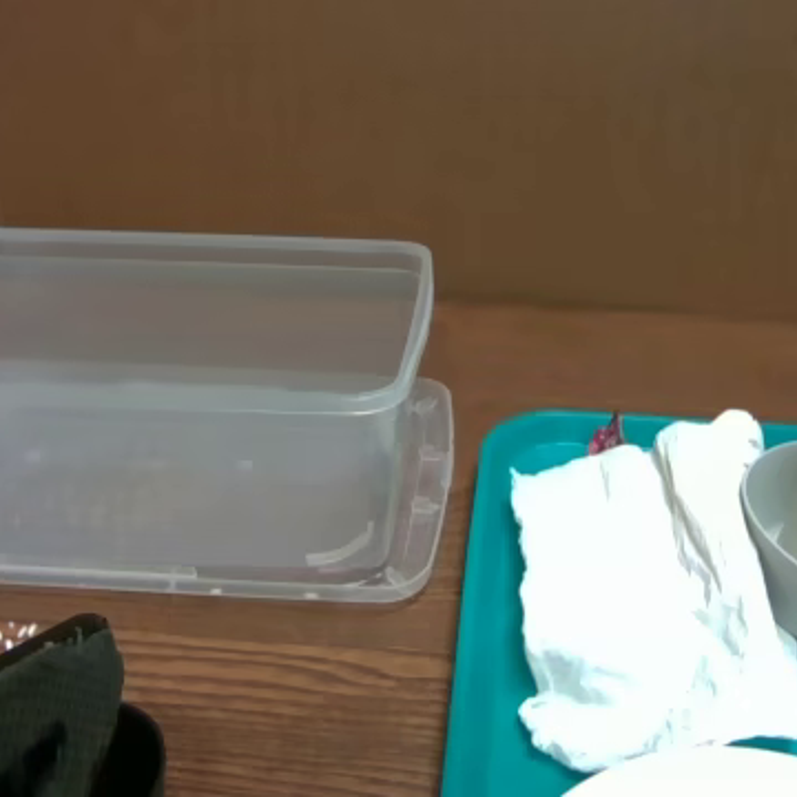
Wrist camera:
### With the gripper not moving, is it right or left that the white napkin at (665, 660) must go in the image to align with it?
left

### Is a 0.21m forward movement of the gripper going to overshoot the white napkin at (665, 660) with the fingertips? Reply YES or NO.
YES.

